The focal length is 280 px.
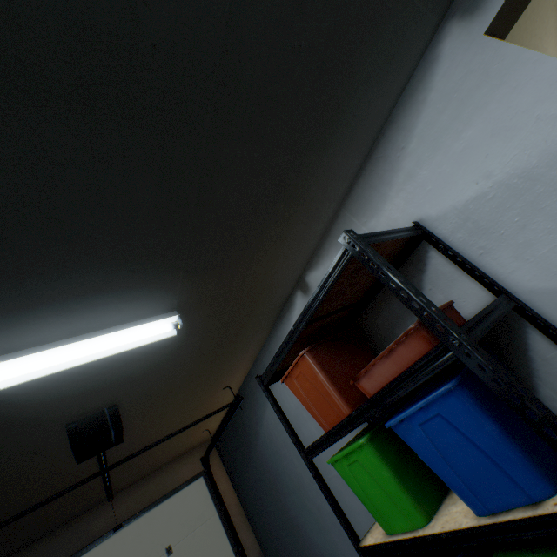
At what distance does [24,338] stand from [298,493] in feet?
9.43

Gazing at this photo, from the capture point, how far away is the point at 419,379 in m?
0.95

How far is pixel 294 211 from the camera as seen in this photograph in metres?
1.59

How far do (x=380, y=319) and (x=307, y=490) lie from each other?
209 cm

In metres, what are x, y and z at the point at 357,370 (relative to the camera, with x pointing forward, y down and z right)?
(1.52, 0.50, 0.43)

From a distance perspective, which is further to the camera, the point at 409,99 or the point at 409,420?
the point at 409,99

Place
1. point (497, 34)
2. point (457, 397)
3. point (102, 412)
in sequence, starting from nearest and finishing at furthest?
1. point (457, 397)
2. point (497, 34)
3. point (102, 412)

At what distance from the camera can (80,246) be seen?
1.03 m

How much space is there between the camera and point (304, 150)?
51.3 inches

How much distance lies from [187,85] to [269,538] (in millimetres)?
4828

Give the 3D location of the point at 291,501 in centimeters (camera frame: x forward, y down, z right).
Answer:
(299, 240, 14)

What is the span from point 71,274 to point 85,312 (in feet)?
0.81

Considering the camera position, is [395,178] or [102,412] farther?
[102,412]

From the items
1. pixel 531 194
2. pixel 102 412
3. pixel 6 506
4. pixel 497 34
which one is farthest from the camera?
pixel 6 506

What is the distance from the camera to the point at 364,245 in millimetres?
1033

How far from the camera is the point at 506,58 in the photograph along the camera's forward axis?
1.08 m

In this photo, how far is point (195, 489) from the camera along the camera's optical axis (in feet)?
13.4

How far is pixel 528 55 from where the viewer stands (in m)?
1.04

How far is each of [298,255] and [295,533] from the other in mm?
3168

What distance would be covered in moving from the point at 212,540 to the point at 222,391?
7.70 feet

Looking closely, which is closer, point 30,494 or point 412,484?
point 412,484

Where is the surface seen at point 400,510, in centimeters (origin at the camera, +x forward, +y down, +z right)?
(116, 97, 51)

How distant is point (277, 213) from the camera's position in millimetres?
1513
